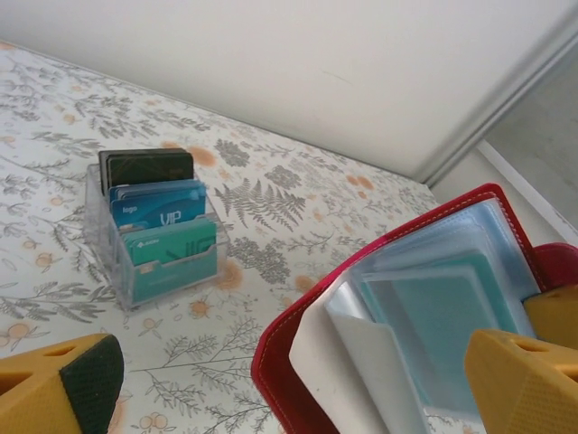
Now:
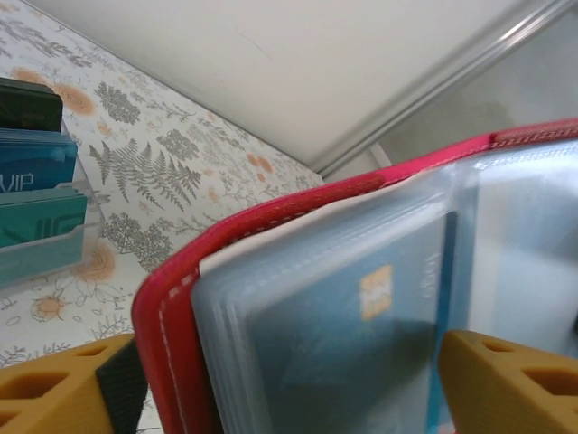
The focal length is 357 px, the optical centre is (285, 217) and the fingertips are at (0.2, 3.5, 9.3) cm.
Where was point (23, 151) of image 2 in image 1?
[172, 195]
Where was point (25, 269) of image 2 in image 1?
[181, 280]
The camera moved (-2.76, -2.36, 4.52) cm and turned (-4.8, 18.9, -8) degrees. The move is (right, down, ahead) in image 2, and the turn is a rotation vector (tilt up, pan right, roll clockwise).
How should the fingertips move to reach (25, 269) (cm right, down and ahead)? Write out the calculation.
Same point in image 1: (181, 280)
Lens distortion: small
Corrected for the turn = (181, 280) rotated by (4.8, -18.9, 8) degrees = (29, 231)
Parallax in y = 231 - 269 = -38 px
Pixels from centre = 231 - 217 = 14 px
Depth = (focal length * move down - pixels from centre * move ahead) / parallax = (357 * (-2.36) - 14 * 4.52) / (-38) = (-842.52 - 63.28) / (-38) = -905.8 / (-38) = 23.8 cm
Right of the camera: about -17.6 cm
Down from the camera: about 3.6 cm
From the fingertips = (right, down, depth) - fingertips = (-17.6, 3.6, 23.8) - (0.2, 3.5, 9.3) = (-17.8, 0.1, 14.5) cm
Would the fingertips close on that exact spot? no
